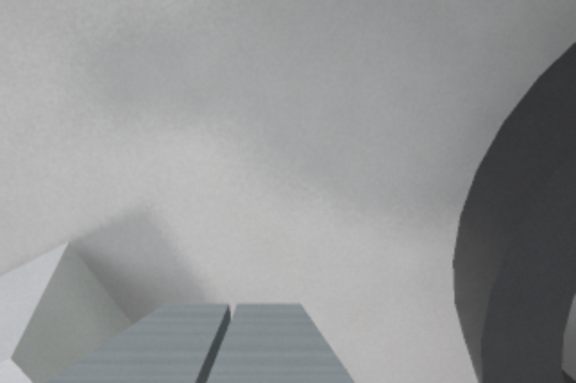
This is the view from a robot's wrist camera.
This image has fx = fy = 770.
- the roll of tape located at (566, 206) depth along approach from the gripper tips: 0.8 inches
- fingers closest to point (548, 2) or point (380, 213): Point (380, 213)
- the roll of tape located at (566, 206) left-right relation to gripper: Right
